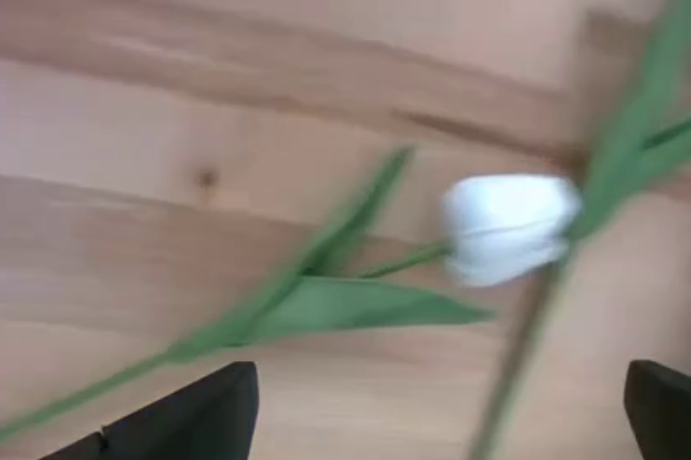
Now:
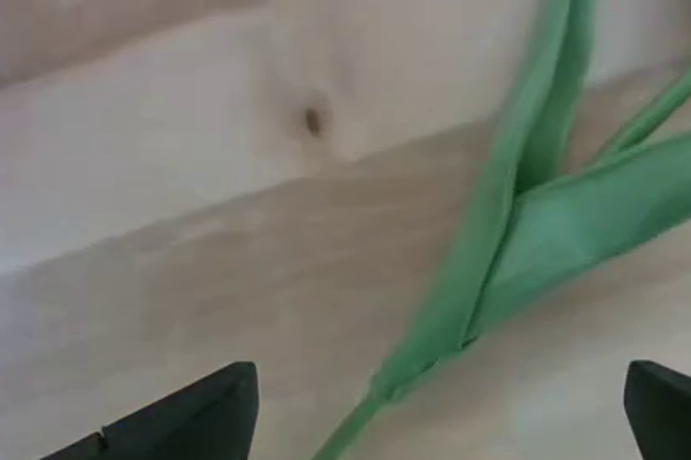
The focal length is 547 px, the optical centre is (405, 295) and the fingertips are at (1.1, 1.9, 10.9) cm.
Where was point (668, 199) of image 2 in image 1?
[366, 312]
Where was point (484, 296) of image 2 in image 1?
[257, 321]
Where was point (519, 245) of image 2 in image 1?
[291, 301]
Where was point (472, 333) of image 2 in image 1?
[242, 340]
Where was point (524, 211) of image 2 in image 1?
[301, 285]
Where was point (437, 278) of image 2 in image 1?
[242, 300]
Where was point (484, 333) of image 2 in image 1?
[252, 343]
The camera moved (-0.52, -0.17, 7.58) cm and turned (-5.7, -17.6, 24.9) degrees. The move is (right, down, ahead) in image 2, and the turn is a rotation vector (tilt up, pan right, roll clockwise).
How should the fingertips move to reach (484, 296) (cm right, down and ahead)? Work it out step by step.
In image 1: (257, 321)
Lens distortion: small
With the camera's turn undone = (257, 321) rotated by (5.7, 17.6, -24.9) degrees = (436, 290)
Parallax in x = 436 − 484 = -48 px
Pixels from centre = 436 − 405 = 31 px
Depth = (focal length × move right − pixels from centre × move ahead) / parallax = (547 × (-0.52) − 31 × 7.58) / (-48) = (-284.44 − 234.98) / (-48) = -519.42 / (-48) = 10.8 cm
Right of the camera = (x − centre x) × depth / focal length = (484 − 405) × 10.8 / 547 = 1.6 cm
Down from the camera = (y − centre y) × depth / focal length = (296 − 295) × 10.8 / 547 = 0.0 cm
From the fingertips = (right, down, depth) − fingertips = (1.6, 0.0, 10.8) − (1.1, 1.9, 10.9) = (0.5, -1.9, -0.1) cm
Is that point where the fingertips would close? maybe
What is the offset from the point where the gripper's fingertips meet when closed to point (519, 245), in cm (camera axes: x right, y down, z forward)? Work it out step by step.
In image 1: (291, 301)
Lens distortion: small
With the camera's turn undone = (291, 301) rotated by (5.7, 17.6, -24.9) degrees = (457, 259)
Parallax in x = 457 − 519 = -62 px
Pixels from centre = 457 − 405 = 52 px
Depth = (focal length × move right − pixels from centre × move ahead) / parallax = (547 × (-0.52) − 52 × 7.58) / (-62) = (-284.44 − 394.16) / (-62) = -678.6 / (-62) = 10.9 cm
Right of the camera = (x − centre x) × depth / focal length = (519 − 405) × 10.9 / 547 = 2.3 cm
Down from the camera = (y − centre y) × depth / focal length = (245 − 295) × 10.9 / 547 = -1.0 cm
From the fingertips = (right, down, depth) − fingertips = (2.3, -1.0, 10.9) − (1.1, 1.9, 10.9) = (1.2, -2.9, 0.0) cm
Is that point where the fingertips would close? no
